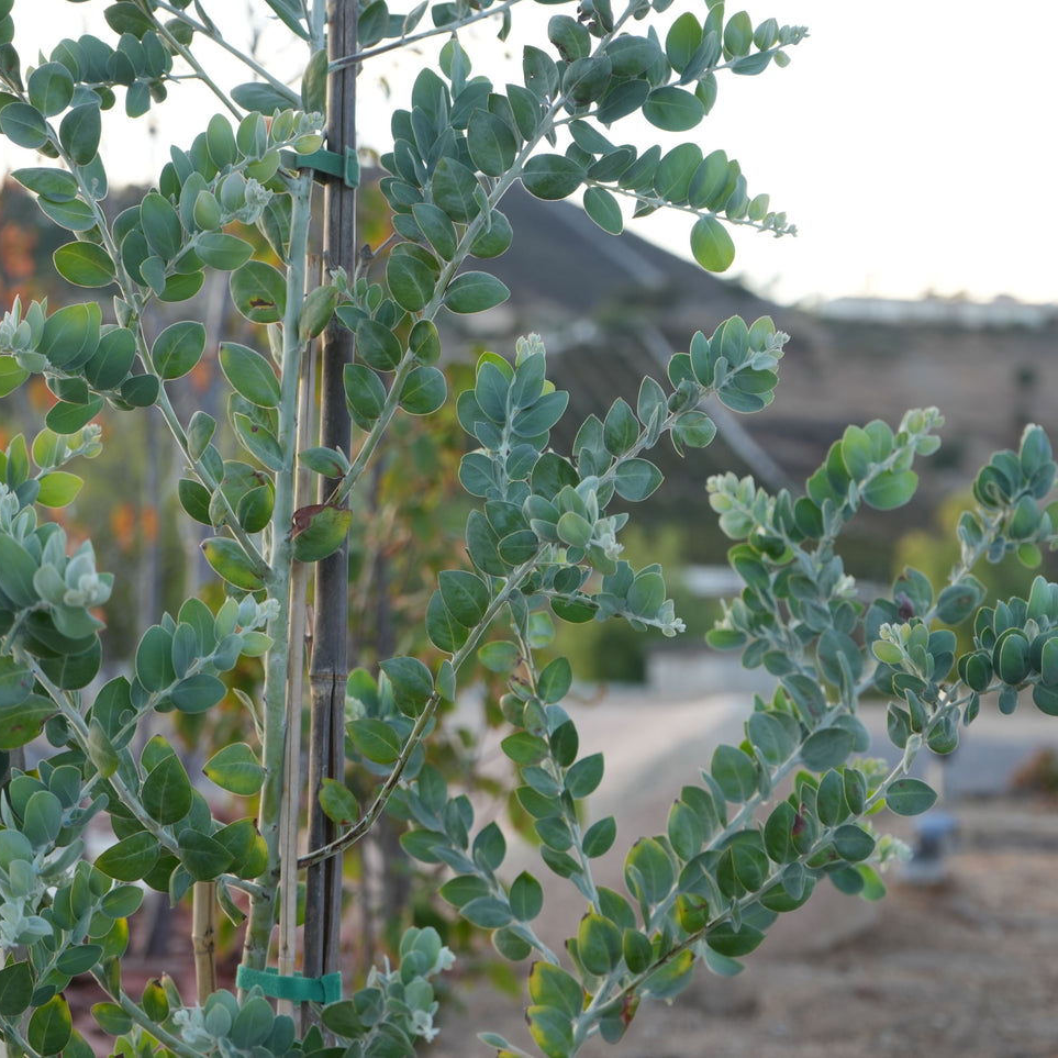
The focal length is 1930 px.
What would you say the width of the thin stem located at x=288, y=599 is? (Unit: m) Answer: ~0.014 m
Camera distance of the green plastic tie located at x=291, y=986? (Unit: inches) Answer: ~38.3 in
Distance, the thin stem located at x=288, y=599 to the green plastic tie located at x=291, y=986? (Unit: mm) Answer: ~195 mm
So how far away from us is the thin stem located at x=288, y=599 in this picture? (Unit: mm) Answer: ~988 mm
